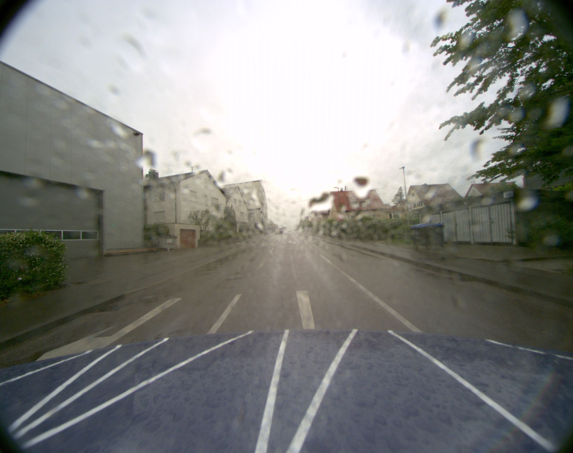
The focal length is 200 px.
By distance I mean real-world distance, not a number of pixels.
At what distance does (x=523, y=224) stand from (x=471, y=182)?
2.75m

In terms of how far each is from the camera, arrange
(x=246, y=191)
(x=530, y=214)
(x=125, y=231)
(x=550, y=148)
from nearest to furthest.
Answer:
(x=550, y=148) → (x=530, y=214) → (x=125, y=231) → (x=246, y=191)

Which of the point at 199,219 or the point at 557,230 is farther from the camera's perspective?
the point at 199,219

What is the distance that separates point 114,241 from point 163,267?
9855 mm

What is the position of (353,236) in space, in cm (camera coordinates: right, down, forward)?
(735, 82, 2259)

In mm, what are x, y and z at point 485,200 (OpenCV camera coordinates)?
(8882, -1277, 9017)

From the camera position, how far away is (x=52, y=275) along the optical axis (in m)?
5.40

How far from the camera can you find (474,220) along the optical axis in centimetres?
955

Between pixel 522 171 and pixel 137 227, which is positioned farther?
pixel 137 227

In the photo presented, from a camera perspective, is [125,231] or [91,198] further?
[125,231]

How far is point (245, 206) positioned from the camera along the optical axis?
167 feet

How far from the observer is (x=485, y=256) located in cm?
789

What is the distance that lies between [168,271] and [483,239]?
46.6ft

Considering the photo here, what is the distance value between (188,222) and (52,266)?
21.1m

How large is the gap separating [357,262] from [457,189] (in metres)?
52.6

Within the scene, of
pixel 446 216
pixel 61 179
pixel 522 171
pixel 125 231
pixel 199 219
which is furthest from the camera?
pixel 199 219

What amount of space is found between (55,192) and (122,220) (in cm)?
406

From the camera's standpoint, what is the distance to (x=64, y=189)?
13.4 meters

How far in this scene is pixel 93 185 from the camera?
48.0 feet

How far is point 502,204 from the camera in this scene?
330 inches

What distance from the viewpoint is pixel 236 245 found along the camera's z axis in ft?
71.9

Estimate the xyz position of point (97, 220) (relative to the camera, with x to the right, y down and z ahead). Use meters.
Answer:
(-14.28, -0.64, 15.09)

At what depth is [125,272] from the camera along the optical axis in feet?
27.9
